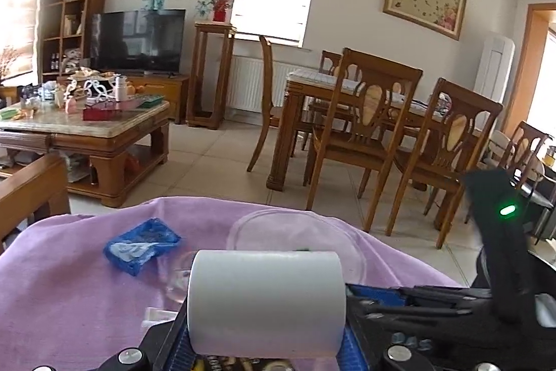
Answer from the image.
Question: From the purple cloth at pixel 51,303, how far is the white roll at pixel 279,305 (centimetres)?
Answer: 23.9 cm

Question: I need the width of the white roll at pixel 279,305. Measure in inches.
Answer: 1.4 in

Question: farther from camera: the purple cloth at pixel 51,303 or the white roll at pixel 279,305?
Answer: the purple cloth

